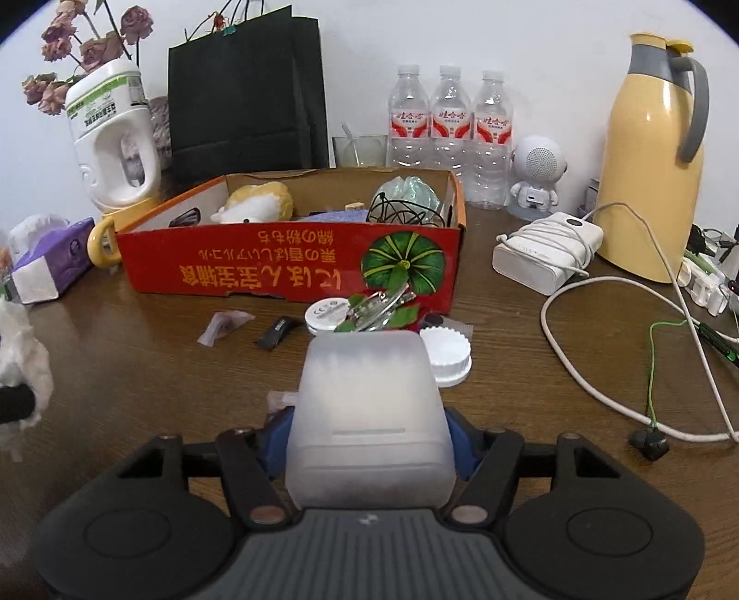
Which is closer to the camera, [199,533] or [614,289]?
[199,533]

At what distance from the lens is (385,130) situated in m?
0.492

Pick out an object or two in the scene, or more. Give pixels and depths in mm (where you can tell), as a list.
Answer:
- small wrapper (224, 325): 244 mm
- round white tin (326, 315): 242 mm
- translucent white plastic box (370, 416): 114 mm
- black clip (277, 329): 236 mm
- yellow thermos (656, 161)
- white ridged cap (446, 353): 197 mm

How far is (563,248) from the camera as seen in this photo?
28.5 cm

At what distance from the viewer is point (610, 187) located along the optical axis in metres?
0.312

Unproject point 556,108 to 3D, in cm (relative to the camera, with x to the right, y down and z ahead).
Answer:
(29.4, -35.5, 39.6)

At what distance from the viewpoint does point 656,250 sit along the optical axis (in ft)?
0.937

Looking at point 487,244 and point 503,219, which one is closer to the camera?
point 487,244

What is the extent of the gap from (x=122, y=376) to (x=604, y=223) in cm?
51.2

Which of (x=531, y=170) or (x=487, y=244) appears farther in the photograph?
(x=531, y=170)

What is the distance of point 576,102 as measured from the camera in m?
0.378

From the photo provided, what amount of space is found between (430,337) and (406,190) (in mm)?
229

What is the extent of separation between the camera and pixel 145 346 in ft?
0.773

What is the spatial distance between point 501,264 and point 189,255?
28.2 centimetres

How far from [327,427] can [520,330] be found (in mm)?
183

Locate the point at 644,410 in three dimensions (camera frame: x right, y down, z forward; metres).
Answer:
(0.180, 0.051, 0.169)

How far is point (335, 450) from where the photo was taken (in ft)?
0.334

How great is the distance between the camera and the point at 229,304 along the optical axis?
279mm
